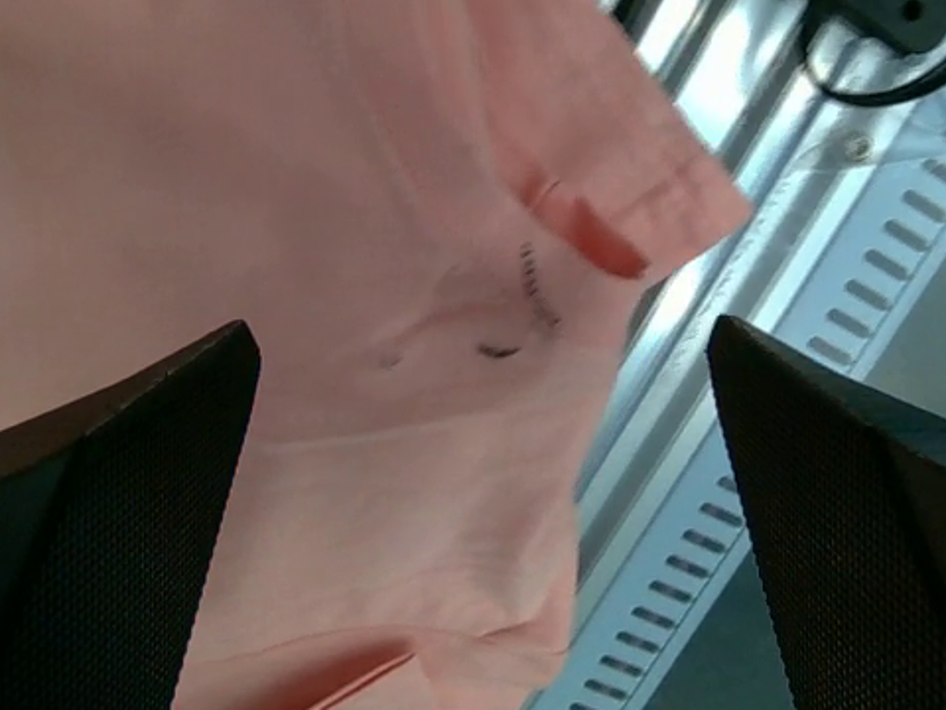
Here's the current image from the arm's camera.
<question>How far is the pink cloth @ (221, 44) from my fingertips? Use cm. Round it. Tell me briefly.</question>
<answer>Close to 11 cm.</answer>
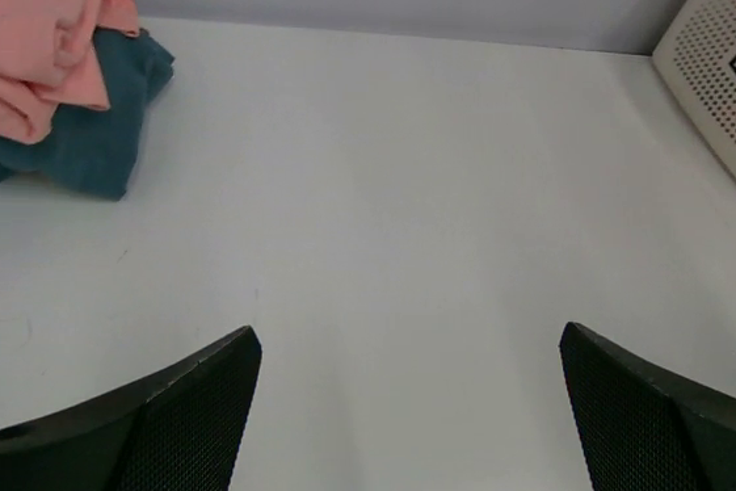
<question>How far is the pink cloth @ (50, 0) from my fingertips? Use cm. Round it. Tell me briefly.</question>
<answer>Close to 42 cm.</answer>
